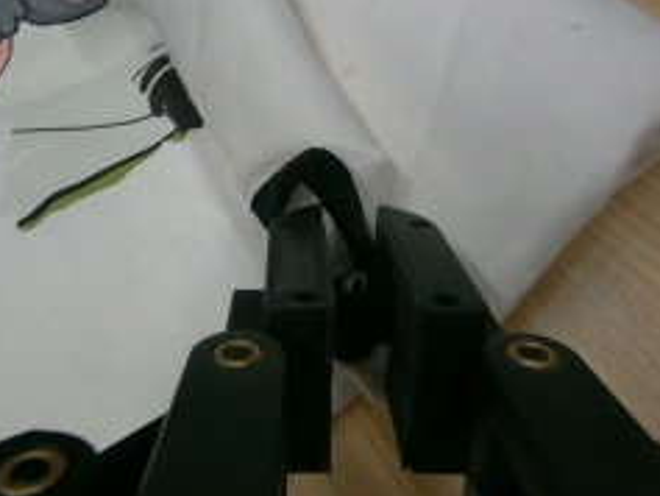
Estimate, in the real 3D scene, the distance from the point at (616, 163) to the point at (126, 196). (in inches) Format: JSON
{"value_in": 4.2}
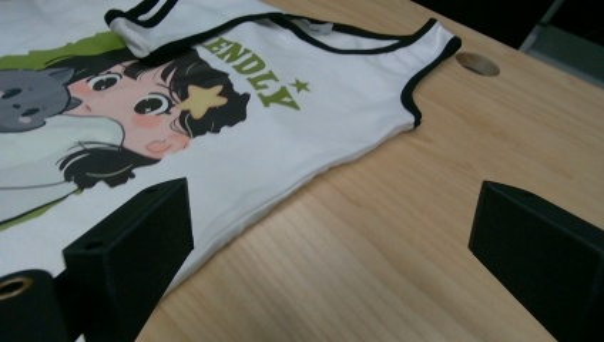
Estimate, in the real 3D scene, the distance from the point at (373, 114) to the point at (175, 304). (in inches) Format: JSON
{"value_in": 7.4}
